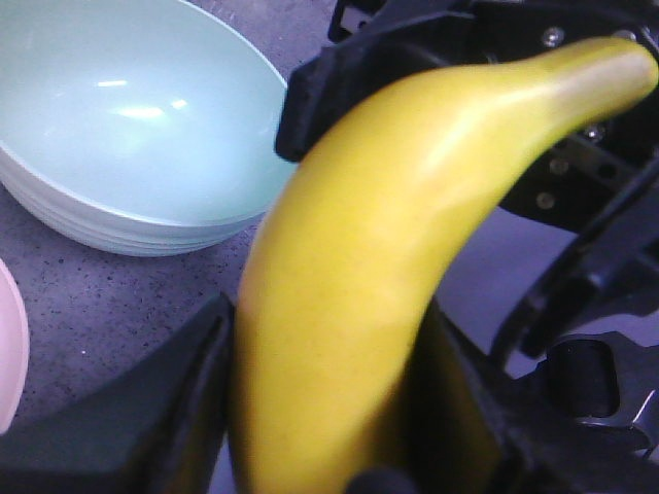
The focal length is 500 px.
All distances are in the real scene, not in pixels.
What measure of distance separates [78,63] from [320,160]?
32.7 cm

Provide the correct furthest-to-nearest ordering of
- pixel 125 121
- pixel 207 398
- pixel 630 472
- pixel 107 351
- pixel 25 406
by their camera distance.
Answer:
pixel 125 121 > pixel 107 351 > pixel 25 406 > pixel 207 398 > pixel 630 472

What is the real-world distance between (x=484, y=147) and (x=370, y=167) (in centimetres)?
2.3

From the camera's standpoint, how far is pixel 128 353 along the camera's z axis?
1.004ft

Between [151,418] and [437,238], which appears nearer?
[151,418]

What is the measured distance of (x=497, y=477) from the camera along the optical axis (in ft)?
0.230

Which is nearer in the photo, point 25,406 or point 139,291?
point 25,406

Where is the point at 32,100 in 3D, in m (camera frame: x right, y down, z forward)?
(-0.197, -0.082, 0.337)

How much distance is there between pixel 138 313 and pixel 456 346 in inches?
10.79

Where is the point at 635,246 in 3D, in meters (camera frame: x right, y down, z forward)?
(0.066, 0.005, 0.109)

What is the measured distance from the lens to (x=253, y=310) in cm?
10.0

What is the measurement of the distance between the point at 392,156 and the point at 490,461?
5.3cm

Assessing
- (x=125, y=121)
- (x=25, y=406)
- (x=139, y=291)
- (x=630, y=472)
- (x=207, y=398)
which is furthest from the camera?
(x=125, y=121)

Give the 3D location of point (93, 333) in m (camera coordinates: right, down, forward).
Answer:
(-0.141, 0.065, 0.303)

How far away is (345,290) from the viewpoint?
9.3cm

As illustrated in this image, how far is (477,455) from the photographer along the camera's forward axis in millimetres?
78

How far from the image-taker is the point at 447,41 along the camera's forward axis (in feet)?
0.458

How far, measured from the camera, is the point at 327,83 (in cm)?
11.1

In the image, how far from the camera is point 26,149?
326mm

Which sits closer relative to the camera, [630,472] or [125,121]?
[630,472]

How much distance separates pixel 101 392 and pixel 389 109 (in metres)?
0.071

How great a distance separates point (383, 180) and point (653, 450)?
0.424 meters

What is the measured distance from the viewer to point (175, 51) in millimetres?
380
